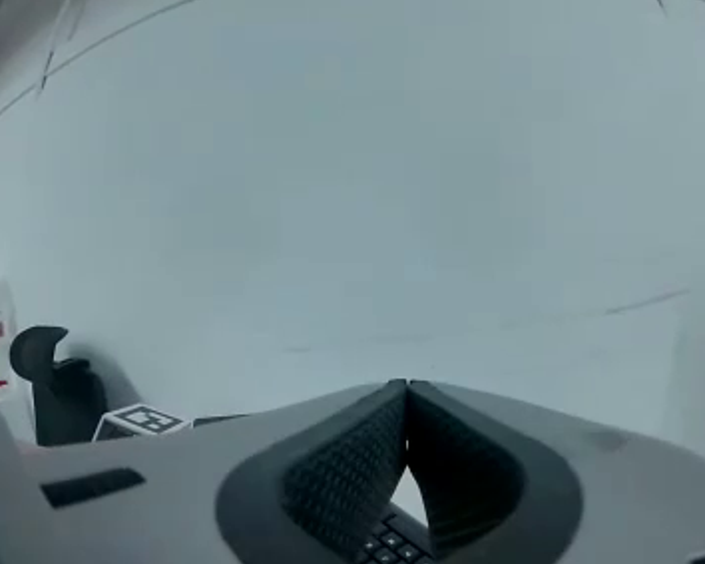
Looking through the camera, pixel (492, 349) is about 0.597 m away.
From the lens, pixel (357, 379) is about 0.650 m away.
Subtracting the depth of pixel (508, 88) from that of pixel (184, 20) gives 0.128 m.
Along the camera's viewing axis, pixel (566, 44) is 0.503 m out.
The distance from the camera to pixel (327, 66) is 0.613 m.
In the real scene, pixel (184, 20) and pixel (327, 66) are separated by 0.537 m, point to point.
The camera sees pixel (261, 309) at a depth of 0.675 m.
